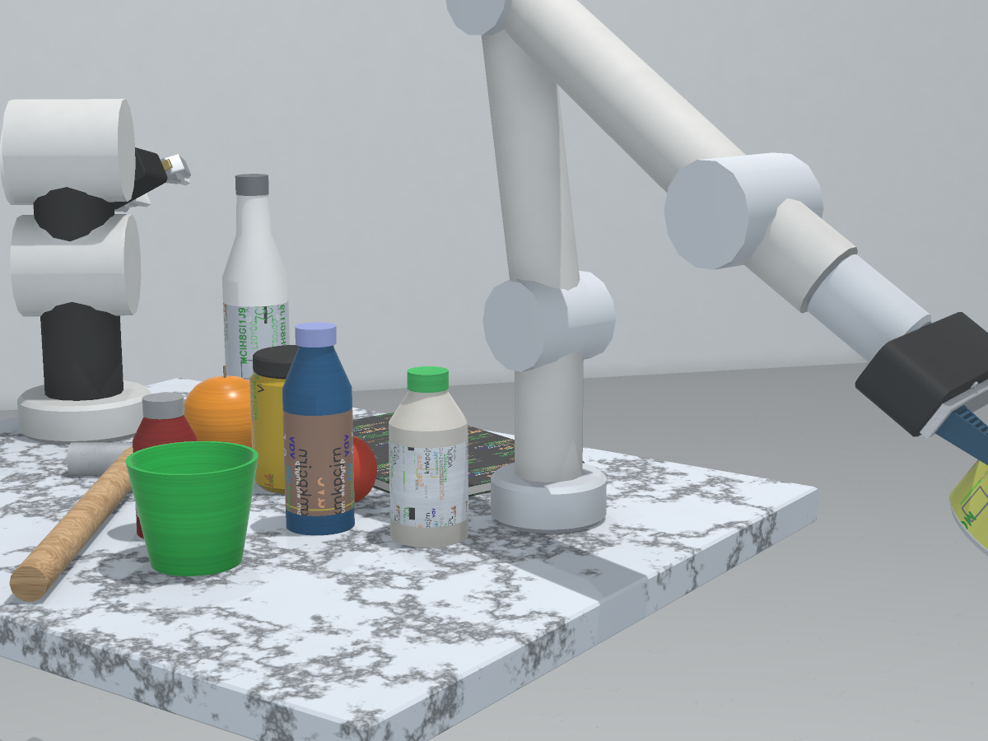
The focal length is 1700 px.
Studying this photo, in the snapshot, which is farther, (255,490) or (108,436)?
(108,436)

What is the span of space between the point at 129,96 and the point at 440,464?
3.659 m

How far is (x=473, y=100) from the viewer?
4882mm

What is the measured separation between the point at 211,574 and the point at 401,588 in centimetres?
13.5

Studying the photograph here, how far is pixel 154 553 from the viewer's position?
3.847 feet

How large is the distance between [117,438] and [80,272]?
152mm

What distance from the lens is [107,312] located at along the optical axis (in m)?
1.531

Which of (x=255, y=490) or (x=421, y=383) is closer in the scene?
(x=421, y=383)

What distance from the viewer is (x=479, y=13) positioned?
122.3 cm

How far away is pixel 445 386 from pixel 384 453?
242 millimetres

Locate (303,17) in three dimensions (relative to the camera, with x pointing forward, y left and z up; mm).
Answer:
(4721, 528, 977)

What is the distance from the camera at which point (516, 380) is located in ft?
4.169

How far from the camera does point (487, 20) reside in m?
1.218

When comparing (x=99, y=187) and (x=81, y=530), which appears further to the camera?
(x=99, y=187)

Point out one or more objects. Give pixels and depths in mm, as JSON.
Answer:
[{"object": "hammer", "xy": [78, 518], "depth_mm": 1218}]

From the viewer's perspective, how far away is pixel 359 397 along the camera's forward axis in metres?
4.895

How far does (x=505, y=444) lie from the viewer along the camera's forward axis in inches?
58.30

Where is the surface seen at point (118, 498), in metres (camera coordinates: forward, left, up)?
(1.306, 0.287, -0.098)
